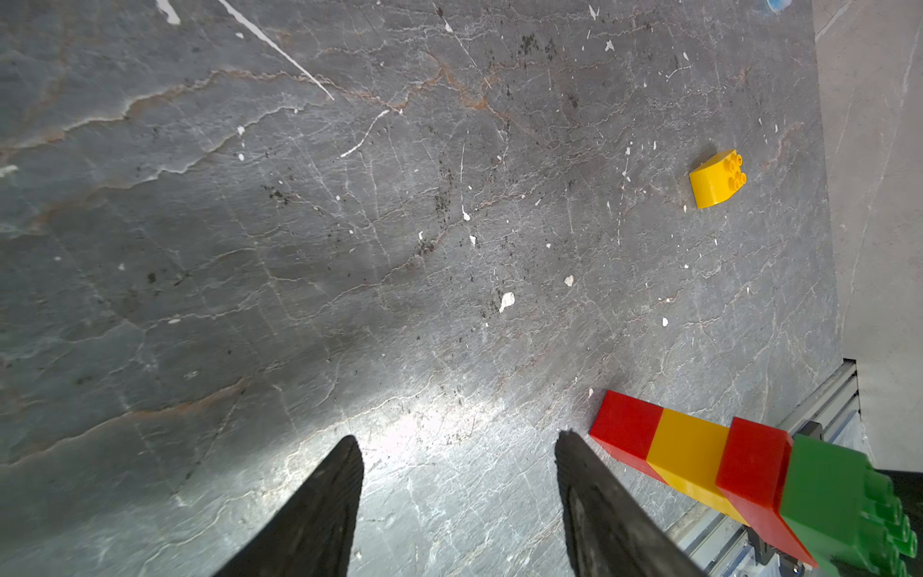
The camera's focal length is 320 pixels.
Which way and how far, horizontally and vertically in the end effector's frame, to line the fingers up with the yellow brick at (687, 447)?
11.8 cm to the right, 6.1 cm down
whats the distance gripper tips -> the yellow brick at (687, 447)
roughly 14.1 cm
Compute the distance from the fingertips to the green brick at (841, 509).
roughly 12.9 cm
